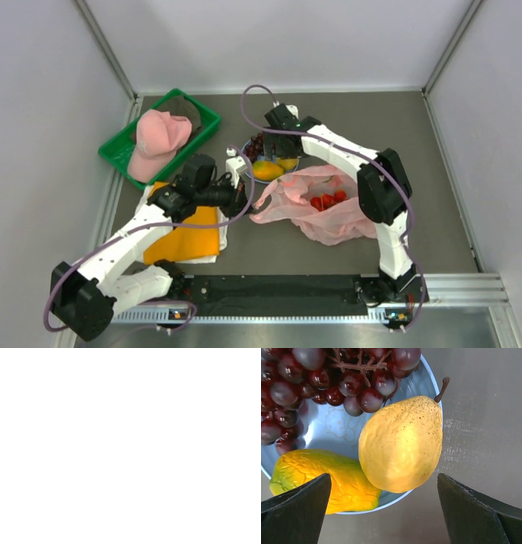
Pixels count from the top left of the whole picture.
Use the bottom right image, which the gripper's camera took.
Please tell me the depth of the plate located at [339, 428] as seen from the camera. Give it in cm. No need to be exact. 20
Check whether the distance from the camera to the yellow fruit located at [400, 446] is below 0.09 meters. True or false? false
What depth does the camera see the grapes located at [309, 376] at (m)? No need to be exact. 0.14
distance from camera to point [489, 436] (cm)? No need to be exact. 21
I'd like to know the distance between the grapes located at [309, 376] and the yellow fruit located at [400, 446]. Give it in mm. 90
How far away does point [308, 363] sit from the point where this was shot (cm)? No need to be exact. 13
